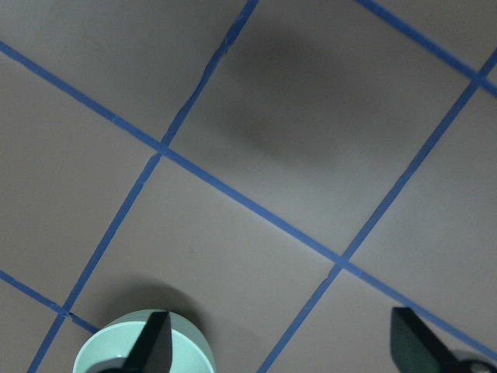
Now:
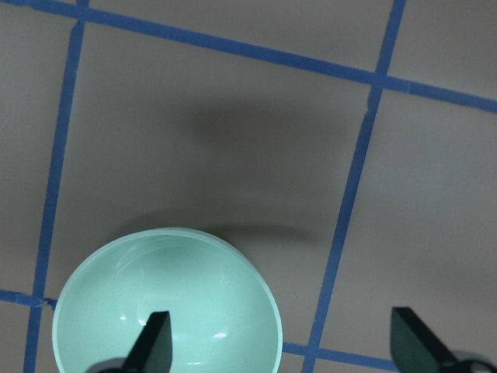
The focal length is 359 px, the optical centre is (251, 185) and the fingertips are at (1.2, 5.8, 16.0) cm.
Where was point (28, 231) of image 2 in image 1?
[74, 267]
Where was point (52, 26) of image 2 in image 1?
[137, 149]
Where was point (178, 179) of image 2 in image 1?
[187, 270]
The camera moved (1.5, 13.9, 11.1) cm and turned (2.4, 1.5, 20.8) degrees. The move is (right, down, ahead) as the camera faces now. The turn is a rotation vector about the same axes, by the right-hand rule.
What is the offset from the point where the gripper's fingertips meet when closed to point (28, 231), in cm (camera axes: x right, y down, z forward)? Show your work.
Same point in image 1: (74, 267)
Lens distortion: small
Corrected for the turn = (74, 267) rotated by (-2.4, -1.5, -20.8) degrees = (104, 345)
Parallax in y = 345 - 231 = 114 px
Pixels from centre = 345 - 185 = 160 px
Depth = (focal length * move down - pixels from centre * move ahead) / parallax = (359 * 13.9 - 160 * 11.1) / 114 = (4990.1 - 1776) / 114 = 3214.1 / 114 = 28.2 cm
Right of the camera = (x - centre x) * depth / focal length = (28 - 251) * 28.2 / 359 = -17.5 cm
Down from the camera = (y - centre y) * depth / focal length = (231 - 185) * 28.2 / 359 = 3.6 cm
From the fingertips = (right, down, depth) - fingertips = (-17.5, 3.6, 28.2) - (1.2, 5.8, 16.0) = (-18.7, -2.2, 12.2) cm
Between the fingers? no
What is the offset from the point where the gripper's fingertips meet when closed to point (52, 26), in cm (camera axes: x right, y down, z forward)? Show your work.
Same point in image 1: (137, 149)
Lens distortion: small
Corrected for the turn = (137, 149) rotated by (-2.4, -1.5, -20.8) degrees = (124, 208)
Parallax in y = 208 - 26 = 182 px
Pixels from centre = 208 - 185 = 23 px
Depth = (focal length * move down - pixels from centre * move ahead) / parallax = (359 * 13.9 - 23 * 11.1) / 182 = (4990.1 - 255.3) / 182 = 4734.8 / 182 = 26.0 cm
Right of the camera = (x - centre x) * depth / focal length = (52 - 251) * 26.0 / 359 = -14.4 cm
Down from the camera = (y - centre y) * depth / focal length = (26 - 185) * 26.0 / 359 = -11.5 cm
From the fingertips = (right, down, depth) - fingertips = (-14.4, -11.5, 26.0) - (1.2, 5.8, 16.0) = (-15.6, -17.3, 10.0) cm
Between the fingers? no
